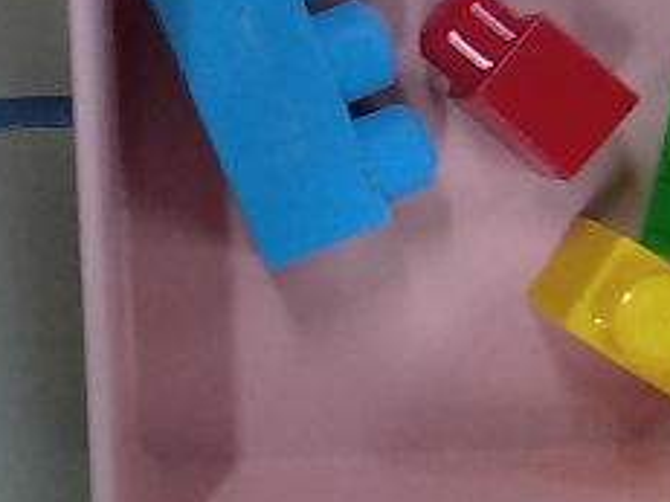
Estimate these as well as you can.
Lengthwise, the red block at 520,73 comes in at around 5.8 centimetres.
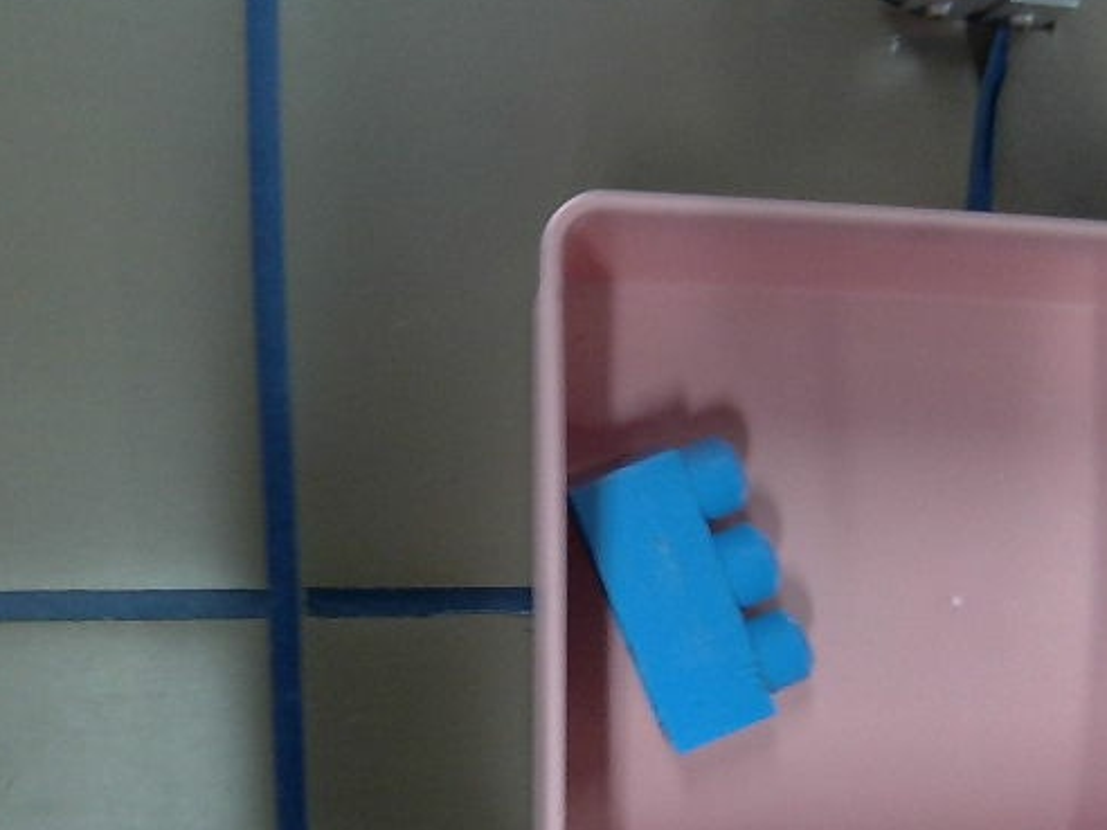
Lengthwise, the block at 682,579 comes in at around 9.3 centimetres.
